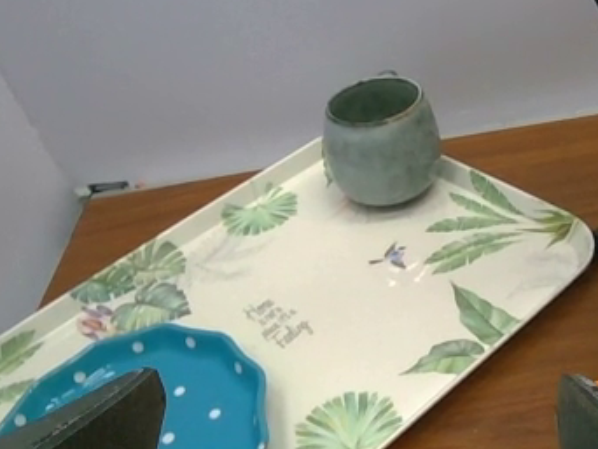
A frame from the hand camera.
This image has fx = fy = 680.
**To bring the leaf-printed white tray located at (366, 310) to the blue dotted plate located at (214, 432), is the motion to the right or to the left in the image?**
left

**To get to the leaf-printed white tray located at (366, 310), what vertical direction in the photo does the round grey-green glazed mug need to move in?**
down

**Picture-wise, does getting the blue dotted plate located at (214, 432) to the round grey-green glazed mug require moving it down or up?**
up

